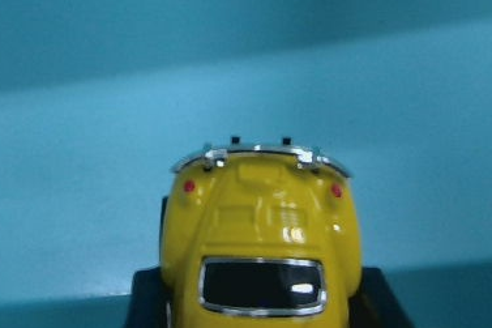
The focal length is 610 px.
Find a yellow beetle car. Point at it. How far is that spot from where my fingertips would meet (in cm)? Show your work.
Where the fingertips would meet: at (257, 302), depth ≈ 16.0 cm
Yellow beetle car: at (260, 239), depth ≈ 13.6 cm
Ahead = object depth − fingertip depth = 13.6 − 16.0 = -2.4 cm
Right of the fingertips ≈ -0.1 cm
Down from the fingertips ≈ -2.3 cm
Distance = √(ahead² + right² + down²) = √((-2.4)² + (-0.1)² + (-2.3)²) = 3.3 cm
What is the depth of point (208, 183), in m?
0.147
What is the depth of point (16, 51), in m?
0.239
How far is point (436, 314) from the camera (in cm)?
24.8
